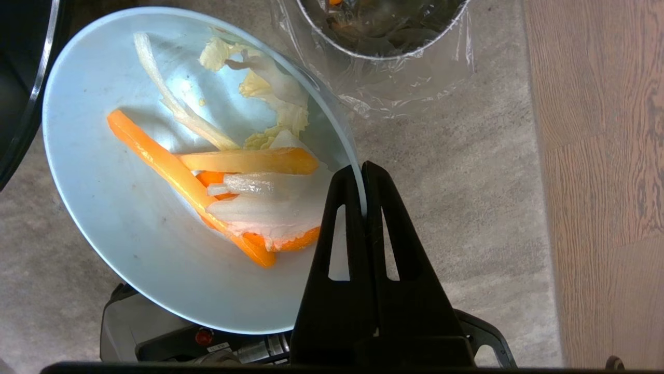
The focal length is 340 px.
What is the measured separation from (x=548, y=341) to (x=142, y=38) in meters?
1.160

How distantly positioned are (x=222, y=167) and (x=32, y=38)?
0.762ft

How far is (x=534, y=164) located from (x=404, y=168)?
11.47 inches

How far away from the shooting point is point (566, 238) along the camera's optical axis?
813 mm

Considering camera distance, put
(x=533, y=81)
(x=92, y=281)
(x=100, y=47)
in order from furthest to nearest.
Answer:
(x=92, y=281) → (x=533, y=81) → (x=100, y=47)

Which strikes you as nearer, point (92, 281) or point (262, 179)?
point (262, 179)

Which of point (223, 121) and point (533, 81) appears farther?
point (533, 81)

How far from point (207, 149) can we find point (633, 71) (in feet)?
2.950

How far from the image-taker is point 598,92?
2.280 ft

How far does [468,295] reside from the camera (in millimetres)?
863

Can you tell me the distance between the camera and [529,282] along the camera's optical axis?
0.853 m

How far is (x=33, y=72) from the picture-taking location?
0.815ft

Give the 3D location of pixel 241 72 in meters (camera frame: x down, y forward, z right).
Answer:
(-0.044, 0.126, -0.035)

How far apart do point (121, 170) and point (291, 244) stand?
76mm

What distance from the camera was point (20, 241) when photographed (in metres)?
0.785

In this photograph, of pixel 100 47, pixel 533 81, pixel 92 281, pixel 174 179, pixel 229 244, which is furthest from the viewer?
pixel 92 281

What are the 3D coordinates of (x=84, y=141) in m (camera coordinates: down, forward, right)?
(-0.017, 0.120, -0.091)

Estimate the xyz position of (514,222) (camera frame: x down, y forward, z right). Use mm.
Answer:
(82, 788, 430)

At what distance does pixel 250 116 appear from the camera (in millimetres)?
133

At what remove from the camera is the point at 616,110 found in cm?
70.8

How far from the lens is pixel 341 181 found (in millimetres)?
111

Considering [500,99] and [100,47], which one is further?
[500,99]

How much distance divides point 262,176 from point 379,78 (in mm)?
326
